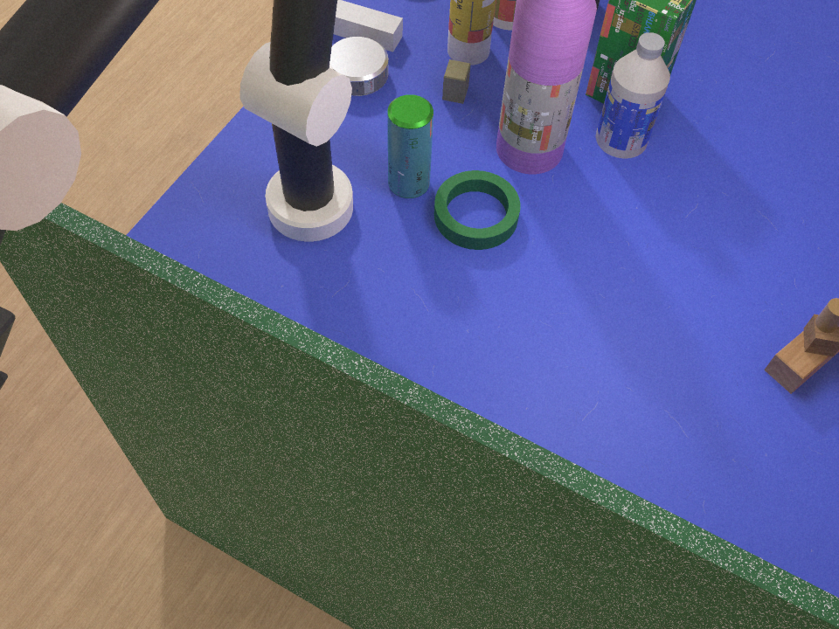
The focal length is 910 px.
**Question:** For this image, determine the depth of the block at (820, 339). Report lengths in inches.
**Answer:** About 38.4 inches.

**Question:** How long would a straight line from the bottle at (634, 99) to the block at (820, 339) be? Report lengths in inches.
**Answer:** About 14.0 inches.

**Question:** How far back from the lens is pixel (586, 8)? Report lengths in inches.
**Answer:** About 38.4 inches.

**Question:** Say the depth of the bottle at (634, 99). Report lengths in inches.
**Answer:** About 43.4 inches.

